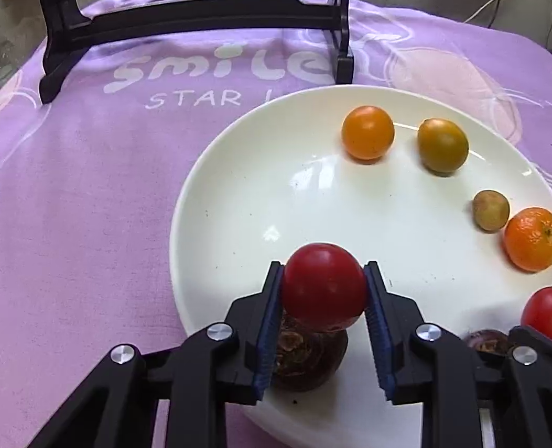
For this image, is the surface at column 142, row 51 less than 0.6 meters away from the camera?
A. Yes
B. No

A.

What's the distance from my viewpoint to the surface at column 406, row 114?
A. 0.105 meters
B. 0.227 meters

B.

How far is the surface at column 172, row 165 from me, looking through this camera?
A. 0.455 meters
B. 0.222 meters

B.

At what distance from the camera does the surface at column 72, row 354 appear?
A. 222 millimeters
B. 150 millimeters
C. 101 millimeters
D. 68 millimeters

B.

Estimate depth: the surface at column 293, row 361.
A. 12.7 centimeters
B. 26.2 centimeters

A.

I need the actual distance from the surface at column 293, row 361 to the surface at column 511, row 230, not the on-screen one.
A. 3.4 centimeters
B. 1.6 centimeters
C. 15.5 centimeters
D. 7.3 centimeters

C.

